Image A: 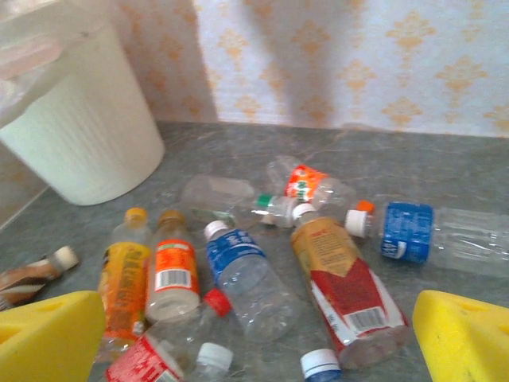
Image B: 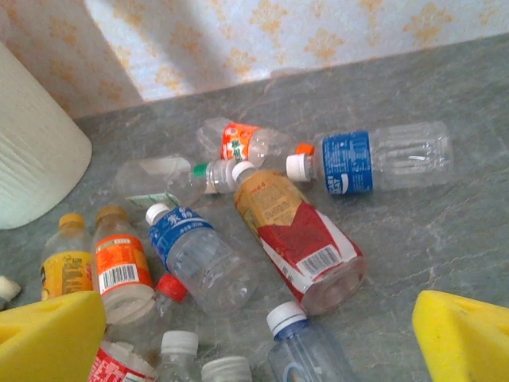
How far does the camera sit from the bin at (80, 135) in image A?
Somewhere near 44.5 centimetres.
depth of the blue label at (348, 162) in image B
Around 30.6 centimetres.
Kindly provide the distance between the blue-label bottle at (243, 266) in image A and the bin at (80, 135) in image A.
31.1 centimetres or so.
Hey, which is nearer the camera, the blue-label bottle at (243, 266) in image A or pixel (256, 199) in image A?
The blue-label bottle at (243, 266) in image A is in front.
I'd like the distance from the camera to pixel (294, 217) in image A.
39.1 centimetres from the camera.
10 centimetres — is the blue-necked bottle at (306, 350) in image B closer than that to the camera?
No
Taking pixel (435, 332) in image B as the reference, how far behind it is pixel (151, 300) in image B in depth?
About 22.8 centimetres.
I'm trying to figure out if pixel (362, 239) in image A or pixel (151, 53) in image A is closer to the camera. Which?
The closer one is pixel (362, 239) in image A.
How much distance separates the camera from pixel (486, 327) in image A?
Roughly 6.8 centimetres from the viewpoint.
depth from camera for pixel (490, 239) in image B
It's 27.7 centimetres away.
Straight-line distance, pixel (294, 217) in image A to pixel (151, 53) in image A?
Close to 47.9 centimetres.
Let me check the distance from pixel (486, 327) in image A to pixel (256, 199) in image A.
Approximately 35.6 centimetres.
